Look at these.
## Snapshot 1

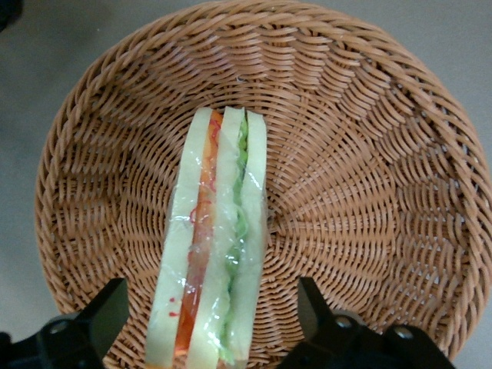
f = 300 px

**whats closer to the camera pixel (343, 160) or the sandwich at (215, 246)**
The sandwich at (215, 246).

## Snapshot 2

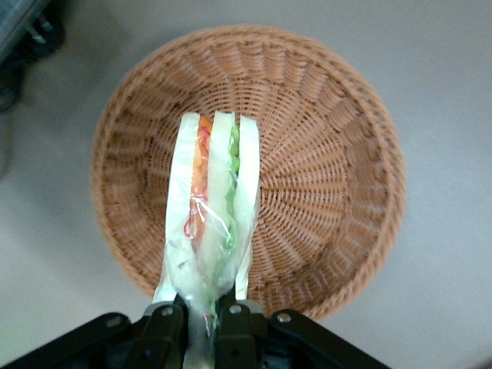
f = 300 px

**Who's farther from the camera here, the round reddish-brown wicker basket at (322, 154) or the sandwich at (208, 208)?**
The round reddish-brown wicker basket, it's more distant.

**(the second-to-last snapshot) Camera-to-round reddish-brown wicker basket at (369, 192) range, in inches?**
The depth is 8.3 inches.

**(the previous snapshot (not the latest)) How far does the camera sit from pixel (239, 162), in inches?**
6.9 inches or so.

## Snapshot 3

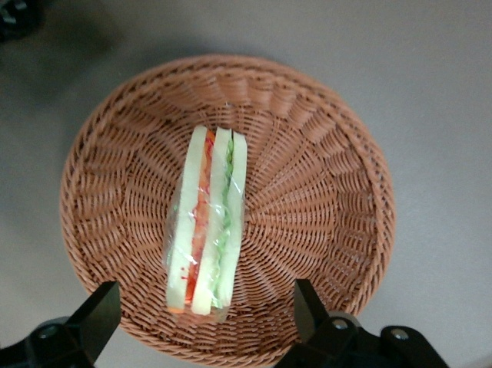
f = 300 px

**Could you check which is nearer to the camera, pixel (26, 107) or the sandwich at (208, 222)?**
The closer one is the sandwich at (208, 222).

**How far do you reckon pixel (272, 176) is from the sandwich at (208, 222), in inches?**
approx 3.7 inches

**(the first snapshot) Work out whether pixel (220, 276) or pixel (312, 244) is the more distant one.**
Pixel (312, 244), I'd say.

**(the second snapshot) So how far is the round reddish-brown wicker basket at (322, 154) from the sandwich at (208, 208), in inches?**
Looks like 7.0 inches.

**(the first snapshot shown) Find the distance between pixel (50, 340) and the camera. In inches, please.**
Close to 3.8 inches.

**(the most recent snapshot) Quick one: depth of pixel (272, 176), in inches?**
11.2 inches.

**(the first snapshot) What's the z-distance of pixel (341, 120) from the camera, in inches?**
It's about 8.2 inches away.

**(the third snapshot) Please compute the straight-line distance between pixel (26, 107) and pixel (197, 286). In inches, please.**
Somewhere around 10.0 inches.

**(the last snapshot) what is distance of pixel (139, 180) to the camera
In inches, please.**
11.6 inches.

